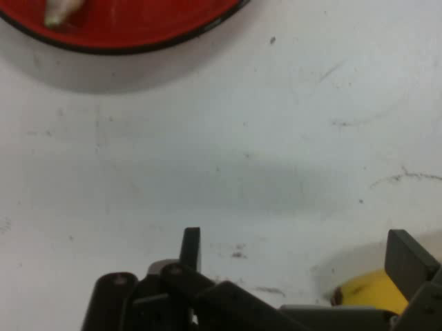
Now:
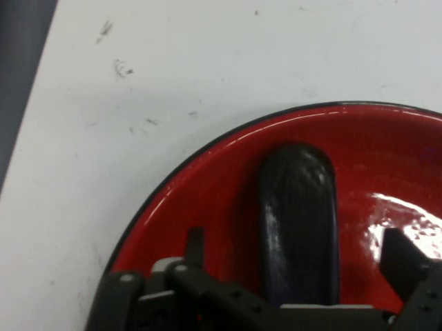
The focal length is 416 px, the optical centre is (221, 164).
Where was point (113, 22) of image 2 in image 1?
out of view
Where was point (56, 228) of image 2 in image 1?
out of view
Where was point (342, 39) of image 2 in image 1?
out of view
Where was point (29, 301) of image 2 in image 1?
out of view
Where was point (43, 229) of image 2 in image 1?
out of view
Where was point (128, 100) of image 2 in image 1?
out of view
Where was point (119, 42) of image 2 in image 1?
out of view
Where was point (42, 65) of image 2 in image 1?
out of view
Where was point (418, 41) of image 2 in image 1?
out of view
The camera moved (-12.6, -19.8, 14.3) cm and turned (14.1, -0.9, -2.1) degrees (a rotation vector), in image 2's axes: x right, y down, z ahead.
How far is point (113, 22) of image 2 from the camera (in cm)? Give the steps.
In image 1: out of view, so can't triangulate
Estimated depth ≈ 29.0 cm
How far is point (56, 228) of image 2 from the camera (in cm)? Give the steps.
In image 1: out of view, so can't triangulate
Estimated depth ≈ 23.7 cm
